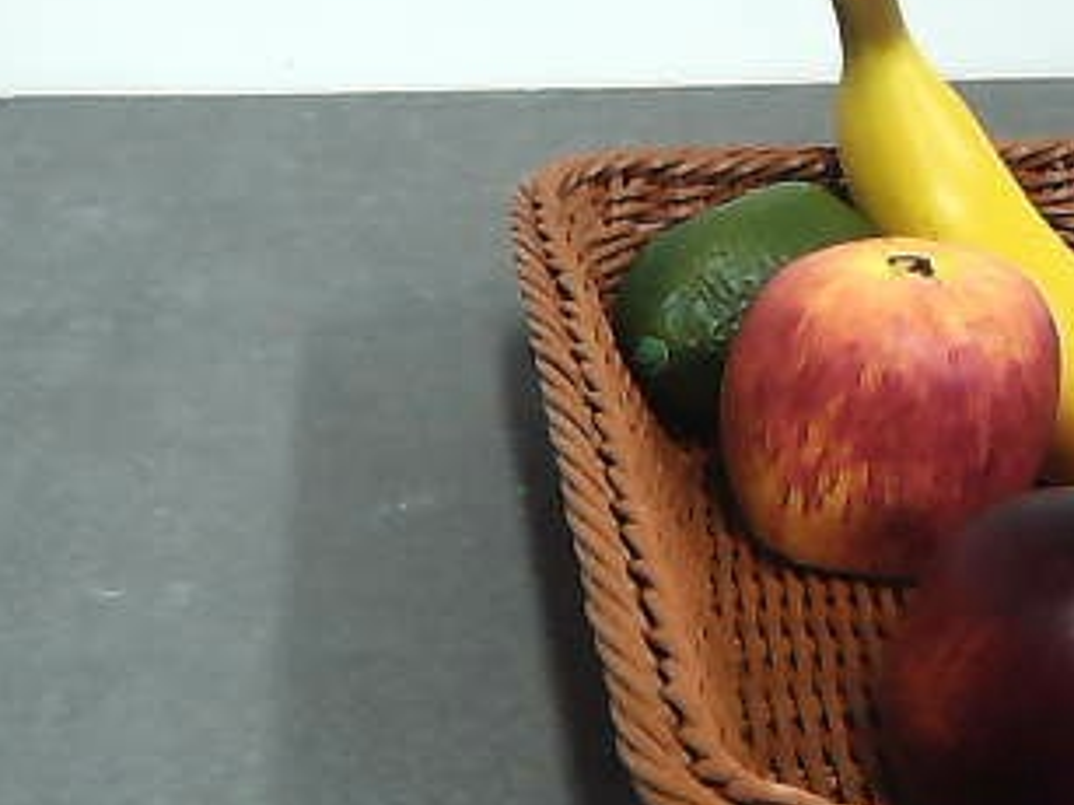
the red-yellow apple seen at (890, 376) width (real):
0.066 metres
